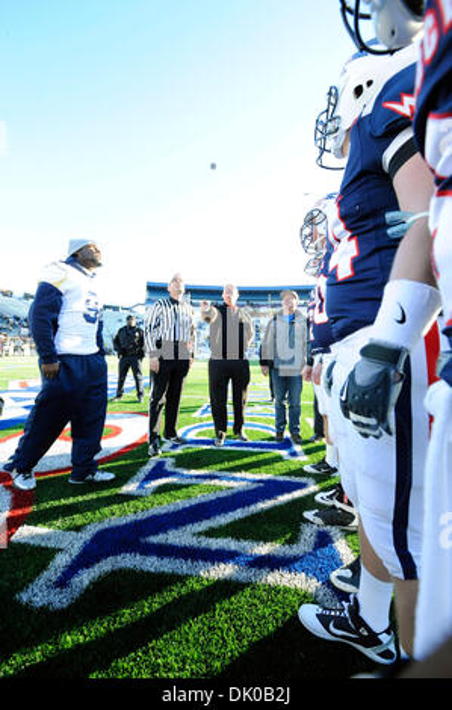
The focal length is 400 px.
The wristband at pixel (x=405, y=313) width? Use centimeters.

approximately 10.0 cm

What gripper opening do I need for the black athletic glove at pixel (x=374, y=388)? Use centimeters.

approximately 10.4 cm

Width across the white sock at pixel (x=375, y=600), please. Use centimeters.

approximately 9.3 cm

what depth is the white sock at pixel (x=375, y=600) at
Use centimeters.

approximately 114.7 cm

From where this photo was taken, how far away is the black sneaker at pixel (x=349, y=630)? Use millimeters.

approximately 1196 mm

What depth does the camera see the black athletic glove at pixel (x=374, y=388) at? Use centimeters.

approximately 76.9 cm

